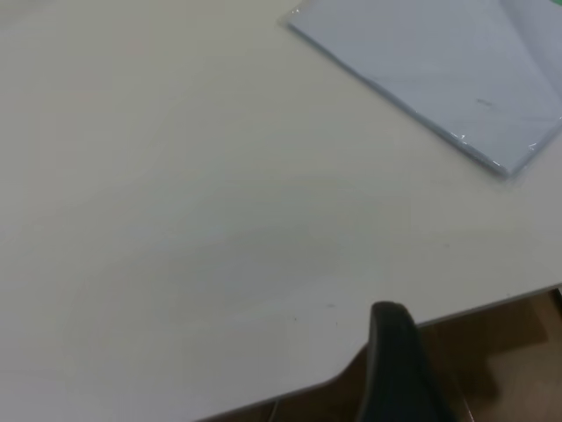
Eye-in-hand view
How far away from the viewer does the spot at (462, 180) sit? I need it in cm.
53.3 cm.
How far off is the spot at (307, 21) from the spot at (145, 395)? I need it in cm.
43.6 cm.
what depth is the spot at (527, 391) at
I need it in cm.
132.0 cm.
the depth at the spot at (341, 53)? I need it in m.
0.603 m.
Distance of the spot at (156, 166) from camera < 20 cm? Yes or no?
No.
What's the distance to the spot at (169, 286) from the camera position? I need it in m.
0.489 m.
